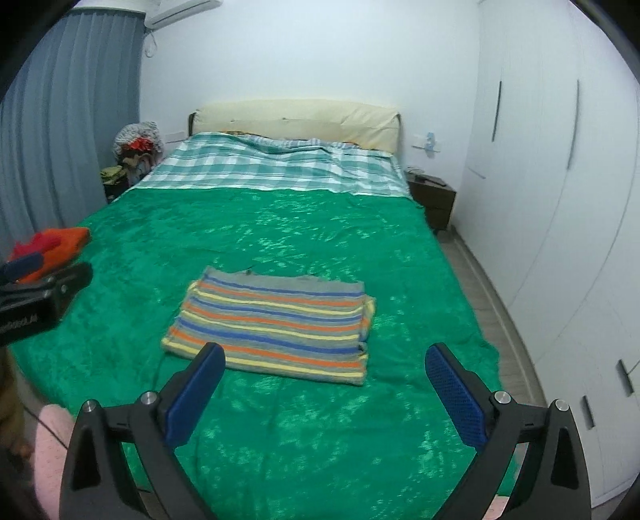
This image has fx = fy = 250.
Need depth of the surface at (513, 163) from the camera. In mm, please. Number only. 1057
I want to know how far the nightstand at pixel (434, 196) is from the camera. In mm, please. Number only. 1583
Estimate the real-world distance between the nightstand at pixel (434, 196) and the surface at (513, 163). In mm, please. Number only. 651
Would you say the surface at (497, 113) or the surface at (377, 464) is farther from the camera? surface at (497, 113)
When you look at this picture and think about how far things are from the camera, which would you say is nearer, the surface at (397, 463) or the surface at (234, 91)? surface at (397, 463)
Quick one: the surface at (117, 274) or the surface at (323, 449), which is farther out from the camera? surface at (117, 274)
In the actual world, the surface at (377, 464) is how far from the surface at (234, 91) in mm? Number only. 2318
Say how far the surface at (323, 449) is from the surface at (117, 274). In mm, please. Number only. 717
